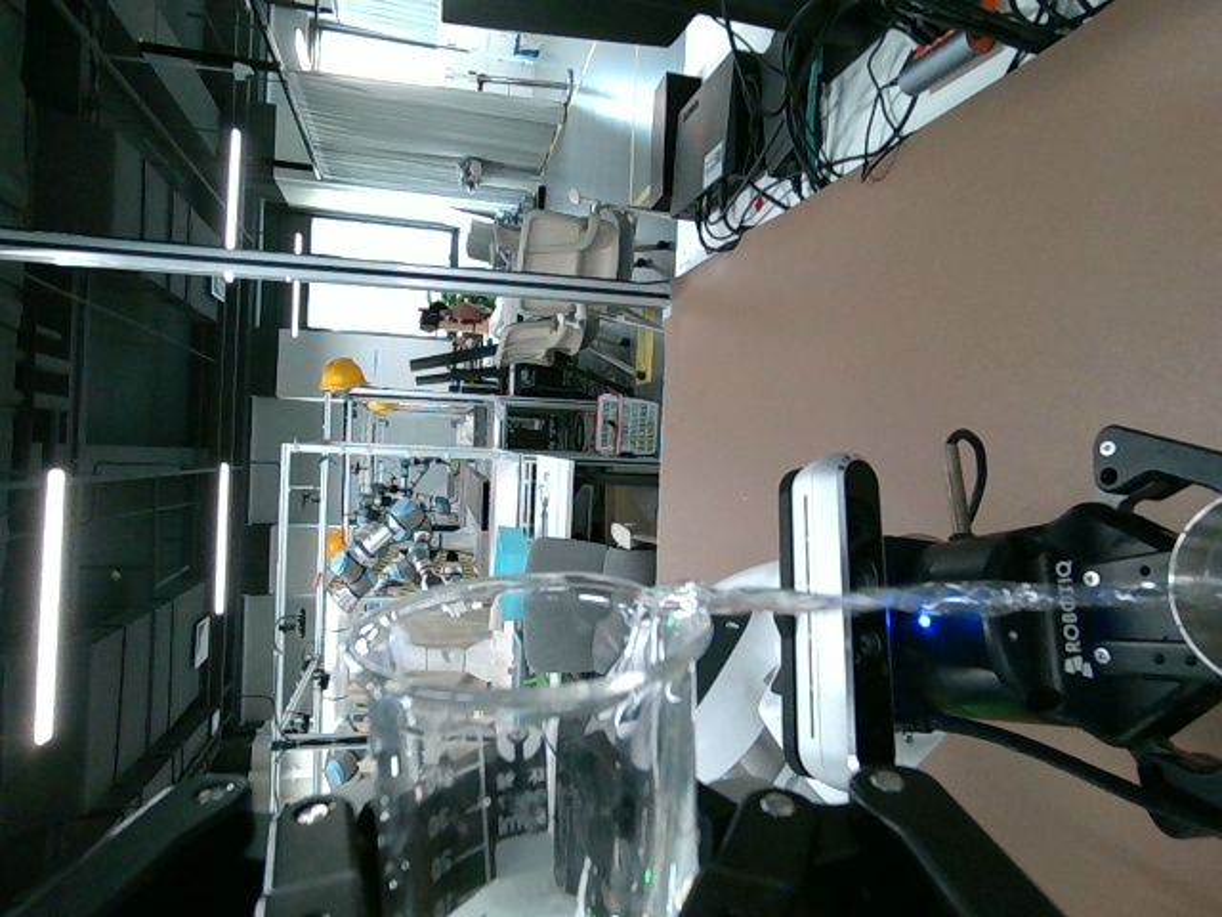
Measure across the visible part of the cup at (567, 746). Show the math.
Physical span ≈ 4.8 cm
Edges: (371, 746), (694, 746)
Apparent span = 694 − 371 = 323 px
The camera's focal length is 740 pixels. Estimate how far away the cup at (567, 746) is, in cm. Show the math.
Depth = focal length × physical span / apparent span = 740 × 4.8 / 323 = 11.0 cm
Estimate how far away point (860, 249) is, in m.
0.801
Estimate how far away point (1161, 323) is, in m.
0.467
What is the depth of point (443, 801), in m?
0.101
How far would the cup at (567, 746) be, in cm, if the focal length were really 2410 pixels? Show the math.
Depth = focal length × physical span / apparent span = 2410 × 4.8 / 323 = 35.8 cm
